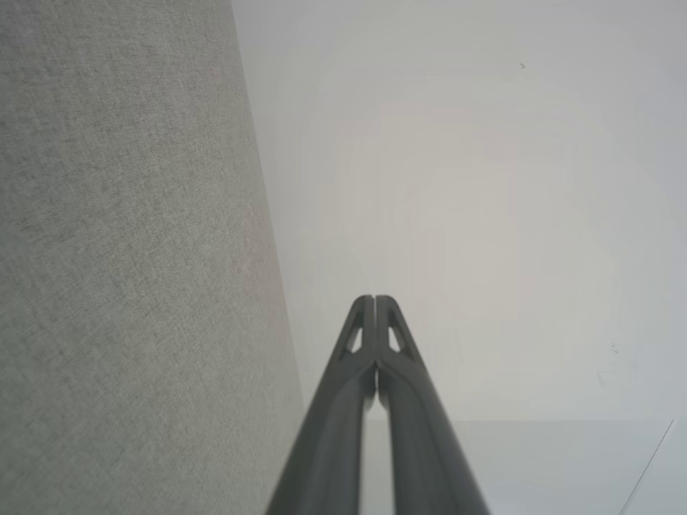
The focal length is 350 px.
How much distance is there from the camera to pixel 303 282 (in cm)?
64.2

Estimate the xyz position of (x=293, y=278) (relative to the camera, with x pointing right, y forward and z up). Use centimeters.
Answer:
(-8.7, 64.1, -3.7)

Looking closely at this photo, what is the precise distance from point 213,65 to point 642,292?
2.244 ft

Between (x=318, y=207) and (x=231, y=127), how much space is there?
271 millimetres

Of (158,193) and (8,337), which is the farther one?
(158,193)

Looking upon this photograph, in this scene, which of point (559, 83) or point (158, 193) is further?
point (559, 83)

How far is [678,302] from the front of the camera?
20.62 inches

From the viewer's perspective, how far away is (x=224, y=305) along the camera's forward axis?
279 mm

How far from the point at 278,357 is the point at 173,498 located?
0.638 feet

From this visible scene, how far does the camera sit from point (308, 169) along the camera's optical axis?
0.547 metres

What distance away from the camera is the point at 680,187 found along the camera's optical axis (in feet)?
1.449

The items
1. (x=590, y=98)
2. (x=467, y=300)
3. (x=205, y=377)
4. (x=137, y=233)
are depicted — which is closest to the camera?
(x=137, y=233)

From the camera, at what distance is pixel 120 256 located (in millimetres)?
181

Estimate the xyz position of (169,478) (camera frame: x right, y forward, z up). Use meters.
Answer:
(-0.101, 0.216, -0.129)

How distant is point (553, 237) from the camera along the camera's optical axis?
0.521m

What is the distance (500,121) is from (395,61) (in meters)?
0.167

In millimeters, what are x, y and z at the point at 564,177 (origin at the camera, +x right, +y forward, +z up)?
(320, 474, 116)

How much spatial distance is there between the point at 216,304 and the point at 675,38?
57.8 centimetres

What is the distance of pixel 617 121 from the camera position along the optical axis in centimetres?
42.1

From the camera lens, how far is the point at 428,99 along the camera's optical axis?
1.555 ft

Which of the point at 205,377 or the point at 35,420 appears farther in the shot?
the point at 205,377

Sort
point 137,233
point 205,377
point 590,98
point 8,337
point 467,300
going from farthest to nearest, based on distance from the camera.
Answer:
point 467,300
point 590,98
point 205,377
point 137,233
point 8,337

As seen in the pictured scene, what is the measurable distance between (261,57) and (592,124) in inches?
18.18
